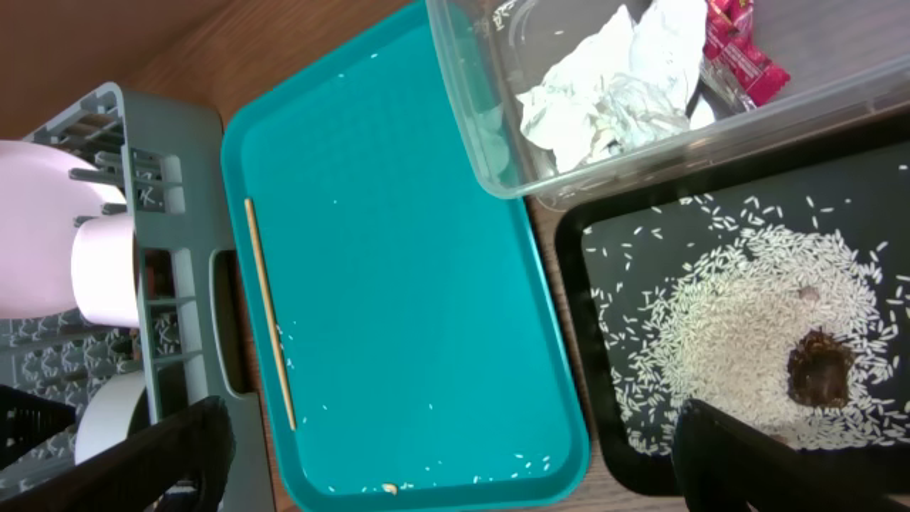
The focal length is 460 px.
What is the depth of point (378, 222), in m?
0.411
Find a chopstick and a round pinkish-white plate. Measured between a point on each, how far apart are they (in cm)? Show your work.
Chopstick: pixel (248, 204), depth ≈ 48.2 cm
Round pinkish-white plate: pixel (46, 199), depth ≈ 49.2 cm
Difference in the image plane ≈ 22.4 cm
Depth difference = 49.2 - 48.2 = 1.0 cm
Straight-line distance = sqrt(difference in the image plane^2 + depth difference^2) = sqrt(22.4^2 + 1.0^2) = 22.4 cm
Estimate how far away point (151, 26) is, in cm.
53.0
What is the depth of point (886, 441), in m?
0.253
